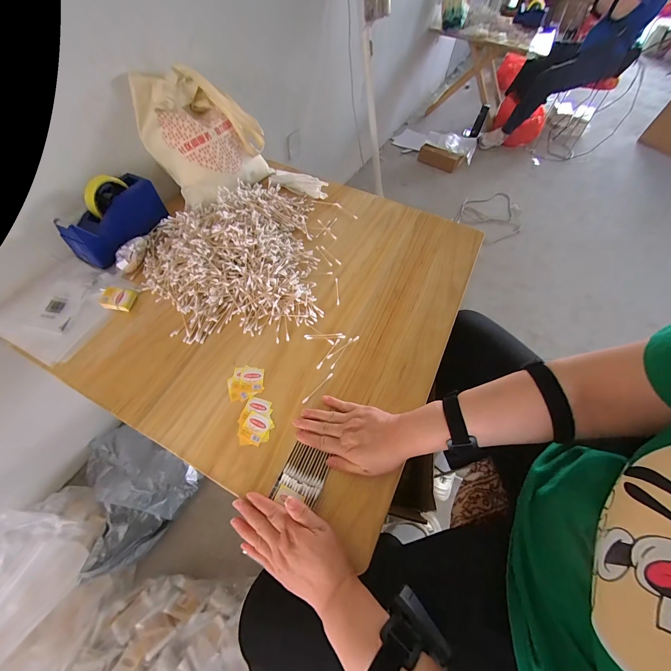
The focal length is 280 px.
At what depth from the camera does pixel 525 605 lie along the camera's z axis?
11.91 inches

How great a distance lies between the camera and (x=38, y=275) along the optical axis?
55.5 cm

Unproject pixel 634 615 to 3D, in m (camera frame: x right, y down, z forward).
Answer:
(0.195, 0.183, 0.184)

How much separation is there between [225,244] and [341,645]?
62.4 centimetres

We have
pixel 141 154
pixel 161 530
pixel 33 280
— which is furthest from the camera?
pixel 161 530

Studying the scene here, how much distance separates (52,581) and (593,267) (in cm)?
239.7

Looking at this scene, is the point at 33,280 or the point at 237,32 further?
the point at 237,32

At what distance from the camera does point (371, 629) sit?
27.6 cm

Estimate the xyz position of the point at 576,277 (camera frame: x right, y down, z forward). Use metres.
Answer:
(1.217, -0.295, 1.425)

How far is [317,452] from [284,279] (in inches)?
13.35

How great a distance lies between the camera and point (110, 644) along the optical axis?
0.596m

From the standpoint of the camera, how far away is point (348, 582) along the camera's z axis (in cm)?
31.1

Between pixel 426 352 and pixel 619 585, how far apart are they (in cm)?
36.4

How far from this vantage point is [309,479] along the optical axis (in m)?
0.405

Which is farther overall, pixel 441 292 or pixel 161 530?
pixel 161 530

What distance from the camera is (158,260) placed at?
23.50 inches

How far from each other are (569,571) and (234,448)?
1.356 feet

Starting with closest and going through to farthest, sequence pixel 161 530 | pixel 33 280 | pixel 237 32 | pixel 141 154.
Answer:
pixel 33 280, pixel 141 154, pixel 161 530, pixel 237 32

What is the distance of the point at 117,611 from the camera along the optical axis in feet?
2.105

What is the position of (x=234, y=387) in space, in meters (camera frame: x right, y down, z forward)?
(-0.171, 0.088, 0.478)

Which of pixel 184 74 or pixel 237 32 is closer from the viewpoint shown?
pixel 184 74

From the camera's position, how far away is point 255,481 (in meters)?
0.404

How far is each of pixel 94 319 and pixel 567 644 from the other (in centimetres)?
77.7
